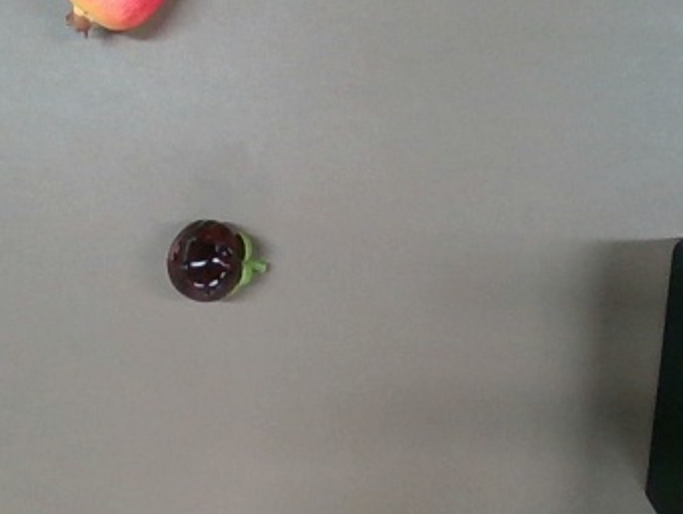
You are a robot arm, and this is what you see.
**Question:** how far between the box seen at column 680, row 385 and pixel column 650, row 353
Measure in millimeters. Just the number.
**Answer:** 55

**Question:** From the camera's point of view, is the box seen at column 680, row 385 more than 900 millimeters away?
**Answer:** nope

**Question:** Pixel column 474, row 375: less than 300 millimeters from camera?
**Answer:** nope

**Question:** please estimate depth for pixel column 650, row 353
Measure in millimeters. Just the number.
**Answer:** 634

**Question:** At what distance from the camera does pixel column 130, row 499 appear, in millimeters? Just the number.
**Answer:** 648

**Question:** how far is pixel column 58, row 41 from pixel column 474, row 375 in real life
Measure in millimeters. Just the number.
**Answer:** 418

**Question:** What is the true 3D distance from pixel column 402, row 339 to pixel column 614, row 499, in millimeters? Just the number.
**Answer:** 230

